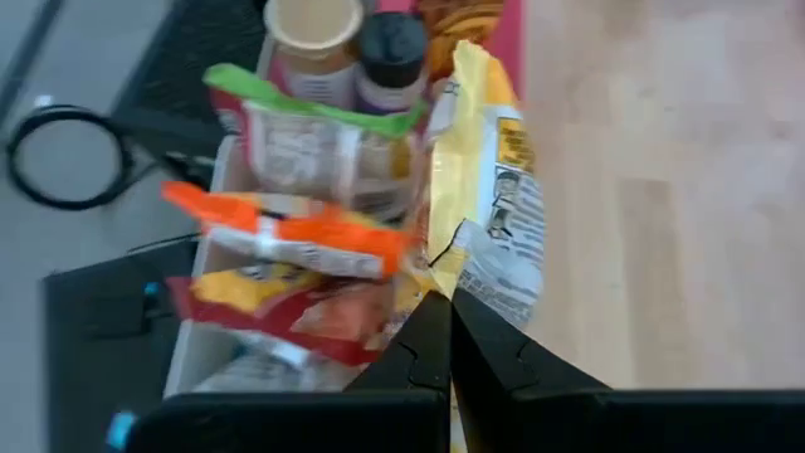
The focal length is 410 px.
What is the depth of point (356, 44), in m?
0.25
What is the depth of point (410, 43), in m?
0.25
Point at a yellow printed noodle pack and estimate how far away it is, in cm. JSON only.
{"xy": [487, 219], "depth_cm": 11.0}
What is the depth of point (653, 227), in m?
0.34
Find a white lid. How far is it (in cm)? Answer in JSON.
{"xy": [311, 24], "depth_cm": 25.0}
